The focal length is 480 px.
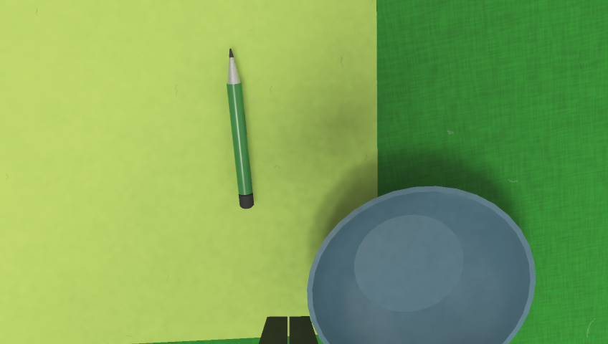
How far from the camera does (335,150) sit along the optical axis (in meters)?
0.280

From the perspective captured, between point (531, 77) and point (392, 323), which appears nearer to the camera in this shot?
point (531, 77)

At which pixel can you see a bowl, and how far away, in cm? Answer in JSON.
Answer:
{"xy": [422, 272], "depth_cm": 30.2}

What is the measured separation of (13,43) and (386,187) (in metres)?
0.222

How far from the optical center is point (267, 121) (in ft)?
0.901

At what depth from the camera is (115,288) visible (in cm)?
30.8

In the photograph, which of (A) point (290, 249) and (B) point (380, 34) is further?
(A) point (290, 249)

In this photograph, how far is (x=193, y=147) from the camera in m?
0.279

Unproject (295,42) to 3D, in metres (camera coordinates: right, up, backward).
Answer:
(-0.004, 0.070, -0.261)

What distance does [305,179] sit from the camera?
28.6 centimetres

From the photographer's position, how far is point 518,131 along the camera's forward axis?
10.94 inches

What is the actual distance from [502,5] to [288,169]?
146 millimetres

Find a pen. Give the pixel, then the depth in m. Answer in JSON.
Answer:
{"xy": [239, 135], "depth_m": 0.268}

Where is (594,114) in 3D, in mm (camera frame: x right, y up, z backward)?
(165, 33, -275)

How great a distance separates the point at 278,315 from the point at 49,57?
205mm

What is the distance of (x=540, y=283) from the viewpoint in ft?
1.016

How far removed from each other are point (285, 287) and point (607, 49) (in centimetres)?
23.1

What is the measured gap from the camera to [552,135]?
0.279 meters
